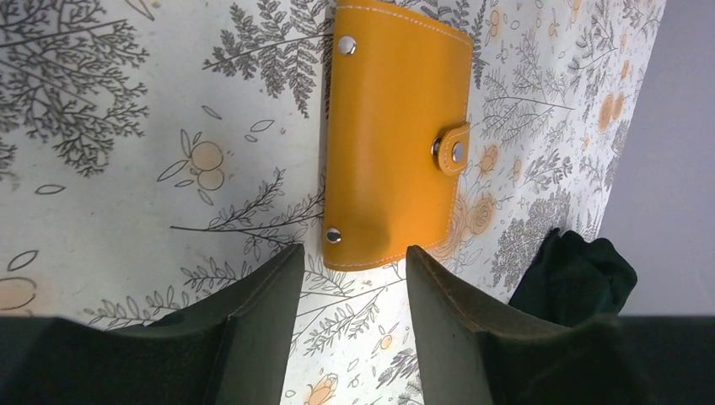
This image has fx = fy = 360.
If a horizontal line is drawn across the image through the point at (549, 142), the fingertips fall below it.
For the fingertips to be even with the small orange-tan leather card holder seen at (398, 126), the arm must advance 3.8 centimeters.
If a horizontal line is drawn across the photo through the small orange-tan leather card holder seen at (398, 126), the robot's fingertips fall below it.
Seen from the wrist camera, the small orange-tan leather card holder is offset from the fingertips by 1.8 centimeters to the right.
